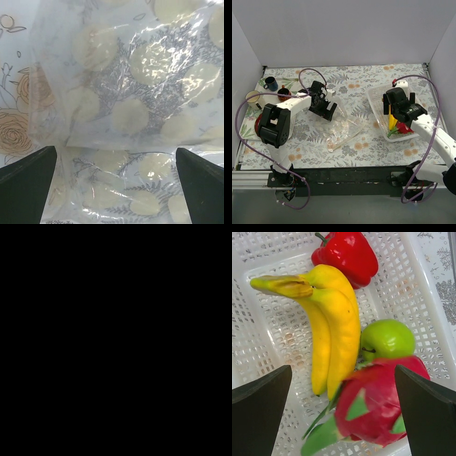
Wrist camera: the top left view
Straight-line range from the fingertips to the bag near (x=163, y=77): 64 mm.
